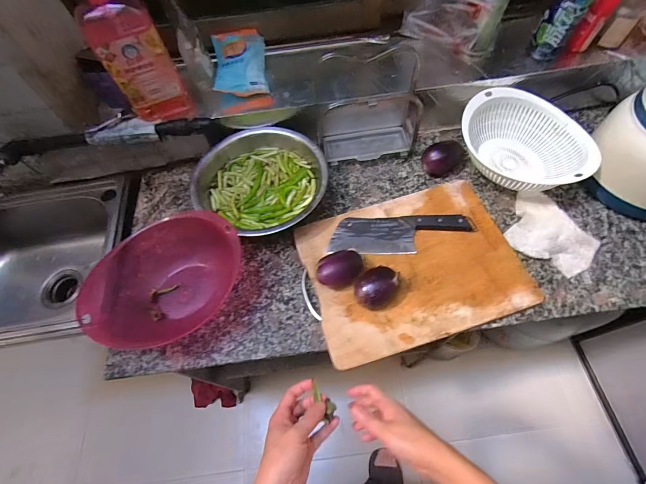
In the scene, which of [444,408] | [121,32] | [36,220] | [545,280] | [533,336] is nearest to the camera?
[121,32]

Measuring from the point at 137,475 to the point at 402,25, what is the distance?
1.78 meters

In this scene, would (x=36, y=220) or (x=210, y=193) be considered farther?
(x=36, y=220)

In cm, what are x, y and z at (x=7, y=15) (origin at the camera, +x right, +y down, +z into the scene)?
(-49.8, -35.7, 51.9)

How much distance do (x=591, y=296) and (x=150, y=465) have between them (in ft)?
5.30

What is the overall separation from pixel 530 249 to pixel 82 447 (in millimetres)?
1544

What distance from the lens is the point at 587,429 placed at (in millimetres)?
1126

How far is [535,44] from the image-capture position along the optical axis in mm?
716

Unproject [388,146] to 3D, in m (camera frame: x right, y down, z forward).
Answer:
(0.155, -0.225, 0.776)

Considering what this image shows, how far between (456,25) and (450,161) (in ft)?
0.93

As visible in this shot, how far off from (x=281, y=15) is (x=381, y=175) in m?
0.41

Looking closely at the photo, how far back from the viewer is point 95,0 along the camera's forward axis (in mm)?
519

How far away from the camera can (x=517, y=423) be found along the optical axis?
3.869 feet

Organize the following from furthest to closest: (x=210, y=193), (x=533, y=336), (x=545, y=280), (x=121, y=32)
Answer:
(x=533, y=336) → (x=210, y=193) → (x=545, y=280) → (x=121, y=32)

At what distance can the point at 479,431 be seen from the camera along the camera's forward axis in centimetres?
119.4

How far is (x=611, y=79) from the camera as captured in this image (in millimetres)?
744

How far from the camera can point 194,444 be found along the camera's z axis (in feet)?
4.73

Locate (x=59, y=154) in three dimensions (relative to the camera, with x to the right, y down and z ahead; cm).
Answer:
(-59.2, -19.8, 74.1)

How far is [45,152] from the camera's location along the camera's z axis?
0.73m

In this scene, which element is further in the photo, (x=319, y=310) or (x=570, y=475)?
(x=570, y=475)

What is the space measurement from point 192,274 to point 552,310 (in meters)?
0.68

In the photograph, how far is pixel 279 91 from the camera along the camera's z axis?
2.382ft

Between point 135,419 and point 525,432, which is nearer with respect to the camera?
point 525,432
